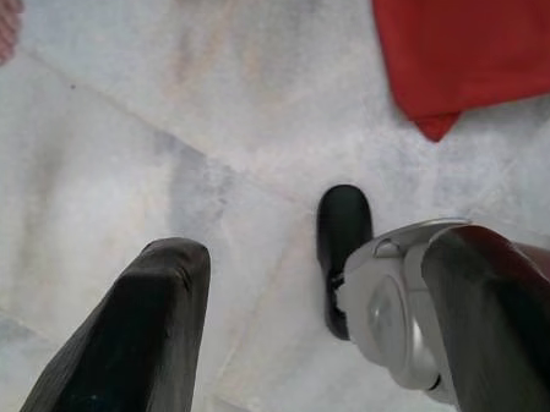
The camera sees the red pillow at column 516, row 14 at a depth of 44.6 cm.
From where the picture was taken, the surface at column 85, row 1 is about 64.8 cm away.
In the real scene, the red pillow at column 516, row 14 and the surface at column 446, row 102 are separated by 11.7 cm, point to point.
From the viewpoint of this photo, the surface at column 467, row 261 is 8.6 cm away.
